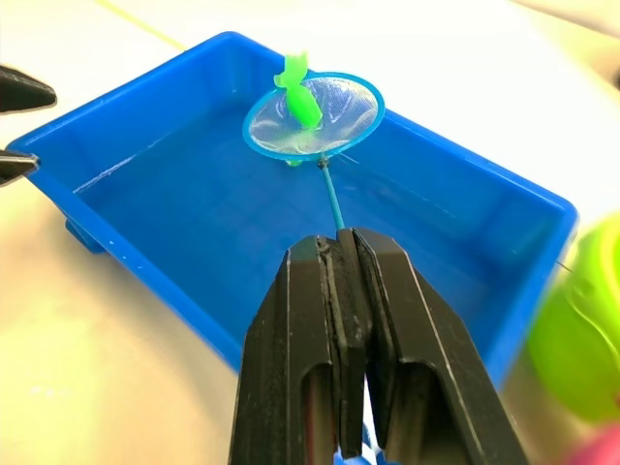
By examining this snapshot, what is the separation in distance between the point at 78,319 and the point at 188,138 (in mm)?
162

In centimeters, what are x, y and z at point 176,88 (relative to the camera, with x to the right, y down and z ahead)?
(-10.5, -11.1, 29.8)

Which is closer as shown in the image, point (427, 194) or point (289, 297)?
point (289, 297)

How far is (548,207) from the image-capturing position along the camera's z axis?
22.6 cm

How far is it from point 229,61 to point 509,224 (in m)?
0.254

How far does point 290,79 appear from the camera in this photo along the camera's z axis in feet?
0.657

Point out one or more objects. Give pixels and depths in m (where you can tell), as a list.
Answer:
- net (347, 108)
- green fish (299, 96): 0.197 m

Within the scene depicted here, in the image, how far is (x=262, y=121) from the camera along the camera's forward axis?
0.201 meters

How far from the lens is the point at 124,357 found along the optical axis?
0.749ft

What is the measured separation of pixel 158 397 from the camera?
0.215m

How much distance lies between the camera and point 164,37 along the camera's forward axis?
18.69 inches

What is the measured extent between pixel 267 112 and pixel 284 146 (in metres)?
0.024

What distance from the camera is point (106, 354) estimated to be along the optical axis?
230 mm

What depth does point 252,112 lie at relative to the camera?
203 millimetres

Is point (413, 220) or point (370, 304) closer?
point (370, 304)

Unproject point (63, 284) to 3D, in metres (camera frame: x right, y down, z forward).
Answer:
(-0.166, 0.037, 0.255)

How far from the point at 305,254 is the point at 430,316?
2.7 cm

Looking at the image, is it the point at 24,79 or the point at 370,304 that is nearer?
the point at 370,304
